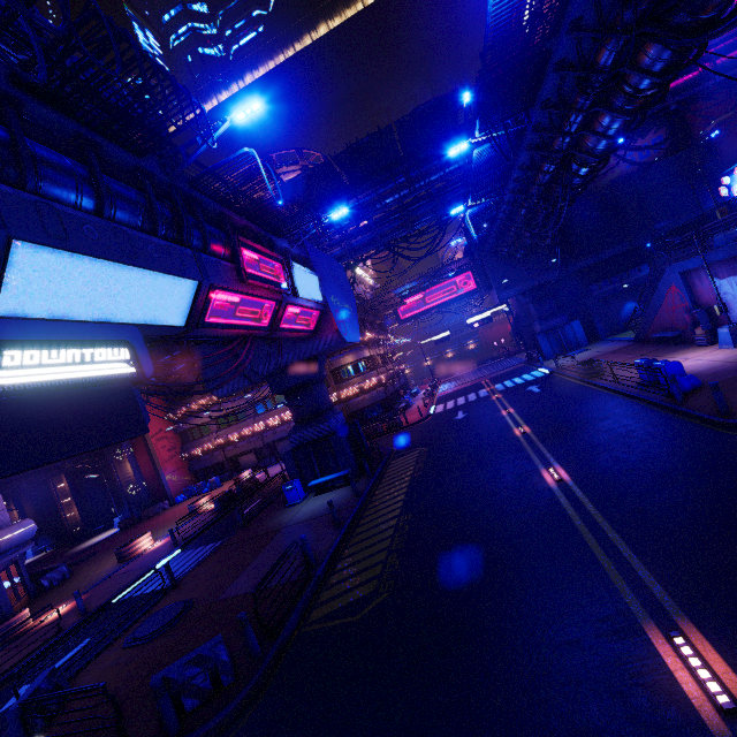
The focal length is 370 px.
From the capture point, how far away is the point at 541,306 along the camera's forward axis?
37.0 metres

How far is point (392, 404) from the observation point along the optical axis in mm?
39438

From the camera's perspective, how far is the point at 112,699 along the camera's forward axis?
24.9ft

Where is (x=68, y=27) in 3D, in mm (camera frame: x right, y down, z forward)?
(-4242, -4828, 5211)

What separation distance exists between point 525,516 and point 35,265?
12.6 meters

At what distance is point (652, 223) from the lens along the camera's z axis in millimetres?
33344

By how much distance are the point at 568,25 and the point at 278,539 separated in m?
20.1

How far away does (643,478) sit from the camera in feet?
33.0

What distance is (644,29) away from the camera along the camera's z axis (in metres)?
9.82

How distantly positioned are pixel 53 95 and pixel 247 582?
14.2 m

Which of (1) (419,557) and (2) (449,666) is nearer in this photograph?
(2) (449,666)

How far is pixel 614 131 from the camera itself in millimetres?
14227

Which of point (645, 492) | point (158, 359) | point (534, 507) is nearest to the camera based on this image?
point (645, 492)

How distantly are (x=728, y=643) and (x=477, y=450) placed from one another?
12733 millimetres

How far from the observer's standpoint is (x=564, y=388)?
23.3 meters

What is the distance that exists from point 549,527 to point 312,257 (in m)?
17.1

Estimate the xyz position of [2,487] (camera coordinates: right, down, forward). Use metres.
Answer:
(-31.25, 10.19, 31.50)

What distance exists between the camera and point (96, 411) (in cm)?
462

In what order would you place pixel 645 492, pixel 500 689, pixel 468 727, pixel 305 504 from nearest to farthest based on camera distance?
pixel 468 727, pixel 500 689, pixel 645 492, pixel 305 504

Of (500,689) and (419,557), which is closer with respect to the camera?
(500,689)

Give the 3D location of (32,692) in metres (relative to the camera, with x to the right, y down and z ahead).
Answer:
(-8.47, 8.18, 9.30)

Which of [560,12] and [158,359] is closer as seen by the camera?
[560,12]

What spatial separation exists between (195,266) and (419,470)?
535 inches
